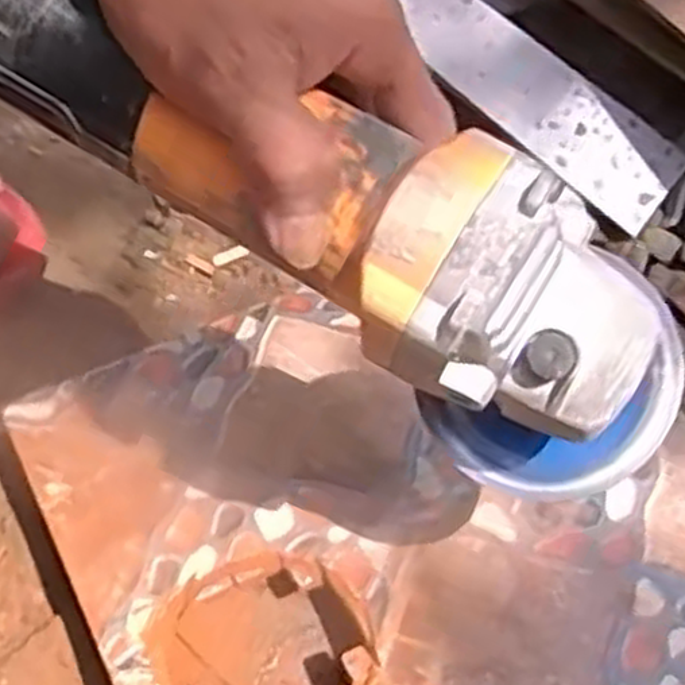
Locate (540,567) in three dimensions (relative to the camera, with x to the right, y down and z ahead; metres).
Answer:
(0.089, 0.101, 0.428)

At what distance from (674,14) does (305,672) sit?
426 millimetres

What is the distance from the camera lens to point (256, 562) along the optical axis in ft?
1.403

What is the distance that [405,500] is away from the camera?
0.452m

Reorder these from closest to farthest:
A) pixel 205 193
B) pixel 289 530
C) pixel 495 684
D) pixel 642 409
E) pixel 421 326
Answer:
1. pixel 421 326
2. pixel 205 193
3. pixel 642 409
4. pixel 495 684
5. pixel 289 530

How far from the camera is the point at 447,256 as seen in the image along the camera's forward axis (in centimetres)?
27.5

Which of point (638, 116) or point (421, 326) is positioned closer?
point (421, 326)

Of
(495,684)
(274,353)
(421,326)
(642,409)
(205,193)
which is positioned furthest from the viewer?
(274,353)

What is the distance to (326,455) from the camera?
0.467 metres

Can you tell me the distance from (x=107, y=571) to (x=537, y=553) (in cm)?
19.4

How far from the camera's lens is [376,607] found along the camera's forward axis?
0.414 m

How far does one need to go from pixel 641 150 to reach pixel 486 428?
355mm

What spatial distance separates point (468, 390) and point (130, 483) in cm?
21.6

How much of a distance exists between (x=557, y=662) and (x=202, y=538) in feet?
0.541

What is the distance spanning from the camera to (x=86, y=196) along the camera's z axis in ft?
2.057

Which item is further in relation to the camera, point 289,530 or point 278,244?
point 289,530

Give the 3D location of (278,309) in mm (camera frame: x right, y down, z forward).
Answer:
(-35, -17, 528)

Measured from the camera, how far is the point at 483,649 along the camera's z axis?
1.319 feet

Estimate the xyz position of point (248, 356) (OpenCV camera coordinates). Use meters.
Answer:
(-0.049, 0.008, 0.508)

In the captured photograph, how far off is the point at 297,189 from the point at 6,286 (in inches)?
13.78

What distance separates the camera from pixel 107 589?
417mm

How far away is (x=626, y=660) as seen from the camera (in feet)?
1.317
